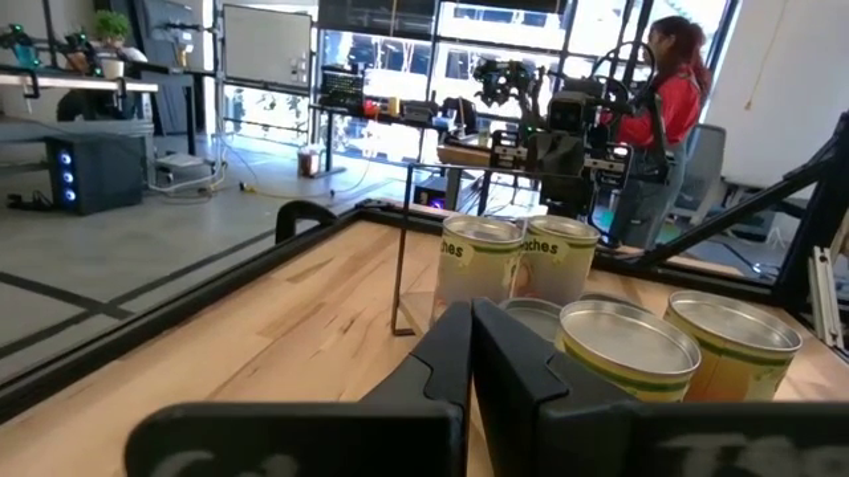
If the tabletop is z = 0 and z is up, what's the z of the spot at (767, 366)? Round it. Approximately 0.13 meters.
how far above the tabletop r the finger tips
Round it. Approximately 0.19 meters.
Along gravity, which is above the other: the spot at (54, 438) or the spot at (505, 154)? The spot at (505, 154).
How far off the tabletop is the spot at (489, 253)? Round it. Approximately 0.13 meters.
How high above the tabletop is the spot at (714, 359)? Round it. Approximately 0.13 meters.
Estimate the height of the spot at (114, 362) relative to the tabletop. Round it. Approximately 0.00 meters.
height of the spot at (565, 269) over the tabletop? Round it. Approximately 0.11 meters.
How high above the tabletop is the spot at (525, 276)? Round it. Approximately 0.09 meters.
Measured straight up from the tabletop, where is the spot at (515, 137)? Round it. Approximately 0.20 meters.
